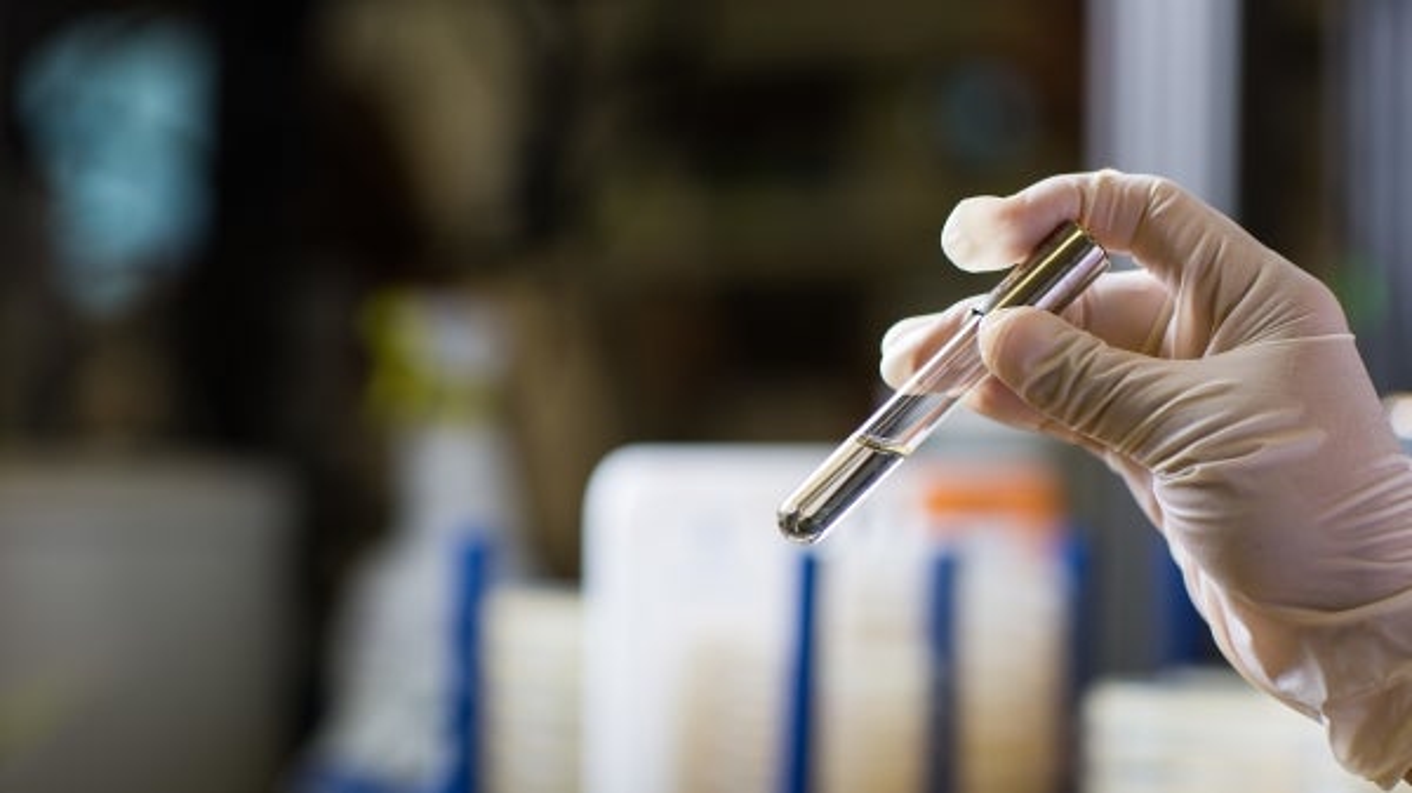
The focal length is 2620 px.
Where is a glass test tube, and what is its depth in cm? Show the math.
Location: (935, 387)
Edge pixels: (784, 535), (1088, 236)
Apparent span = sqrt((1088 - 784)^2 + (535 - 236)^2) = 426 px
Real span: about 10.2 cm
Depth = focal length * real span / apparent span = 2620 * 10.2 / 426 = 62.7 cm
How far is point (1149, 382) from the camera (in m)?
0.621
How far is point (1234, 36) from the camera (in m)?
0.945
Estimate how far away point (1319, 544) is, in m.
0.620
